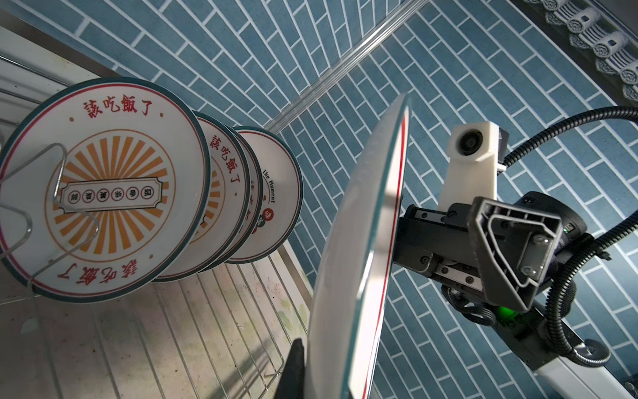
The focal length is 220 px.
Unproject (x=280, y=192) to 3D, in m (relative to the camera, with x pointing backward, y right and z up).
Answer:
(-0.341, -0.045, 0.035)

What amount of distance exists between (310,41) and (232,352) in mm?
701

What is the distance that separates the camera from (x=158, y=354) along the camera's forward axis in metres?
0.242

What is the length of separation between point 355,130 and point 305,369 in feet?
2.413

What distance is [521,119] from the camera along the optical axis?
575 millimetres

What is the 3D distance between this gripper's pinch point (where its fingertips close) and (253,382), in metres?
0.286

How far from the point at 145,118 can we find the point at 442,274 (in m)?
0.303

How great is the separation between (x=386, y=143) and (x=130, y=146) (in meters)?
0.232

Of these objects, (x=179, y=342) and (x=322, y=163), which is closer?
(x=179, y=342)

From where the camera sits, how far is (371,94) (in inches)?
27.98

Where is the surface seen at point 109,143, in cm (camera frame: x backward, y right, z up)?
(-20.5, -18.4, 6.5)

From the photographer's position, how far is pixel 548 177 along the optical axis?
0.554 meters

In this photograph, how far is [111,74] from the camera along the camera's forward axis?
245 mm

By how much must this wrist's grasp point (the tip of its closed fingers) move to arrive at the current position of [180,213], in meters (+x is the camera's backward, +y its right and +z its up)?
(-0.094, -0.108, 0.054)

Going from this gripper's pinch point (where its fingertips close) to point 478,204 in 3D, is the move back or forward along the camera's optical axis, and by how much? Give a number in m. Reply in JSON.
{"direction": "forward", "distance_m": 0.029}

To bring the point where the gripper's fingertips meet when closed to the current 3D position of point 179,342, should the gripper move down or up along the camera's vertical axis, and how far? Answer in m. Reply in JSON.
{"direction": "down", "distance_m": 0.086}

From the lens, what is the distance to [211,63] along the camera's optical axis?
1.719 feet

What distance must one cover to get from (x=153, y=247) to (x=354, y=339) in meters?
0.189

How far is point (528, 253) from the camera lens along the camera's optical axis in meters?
0.148

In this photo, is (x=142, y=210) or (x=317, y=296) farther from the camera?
(x=142, y=210)

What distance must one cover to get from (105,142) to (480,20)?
2.920ft

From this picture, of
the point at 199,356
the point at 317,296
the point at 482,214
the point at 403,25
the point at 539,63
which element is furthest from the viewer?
the point at 403,25

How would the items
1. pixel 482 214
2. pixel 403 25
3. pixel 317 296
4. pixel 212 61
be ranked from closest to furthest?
pixel 317 296 < pixel 482 214 < pixel 212 61 < pixel 403 25

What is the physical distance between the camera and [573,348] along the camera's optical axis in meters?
0.229

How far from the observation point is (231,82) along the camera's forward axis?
1.943 ft

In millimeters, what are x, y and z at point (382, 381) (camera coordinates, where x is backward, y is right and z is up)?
(-663, 217, -453)
